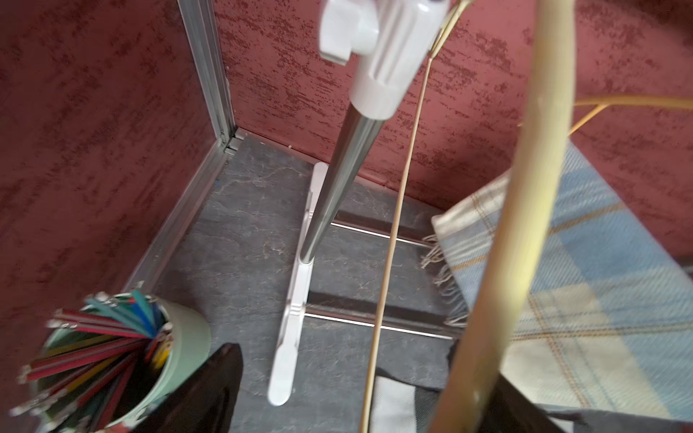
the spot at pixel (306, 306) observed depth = 41.2 cm
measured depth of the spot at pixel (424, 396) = 41.8 cm
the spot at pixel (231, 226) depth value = 44.4 cm
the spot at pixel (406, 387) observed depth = 41.8 cm
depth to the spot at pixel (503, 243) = 6.5 cm
